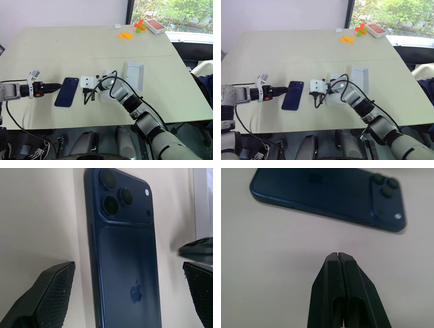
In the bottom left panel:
Give me the difference in range between the apple-shaped logo located at [136, 291] and the point at [106, 272], the first being farther. Roughly is fine. Say it as you would aloud.
=> two centimetres
i need the depth for the point at [204, 231]
Roughly is fine. Say it as you would aloud.
=> twenty-three centimetres
Work out how far the point at [143, 189] is from the camera's viewpoint. Roughly is fine. Say it as you would aloud.
=> fourteen centimetres
depth of the point at [106, 184]
Roughly is fine. Say it as you would aloud.
=> eleven centimetres
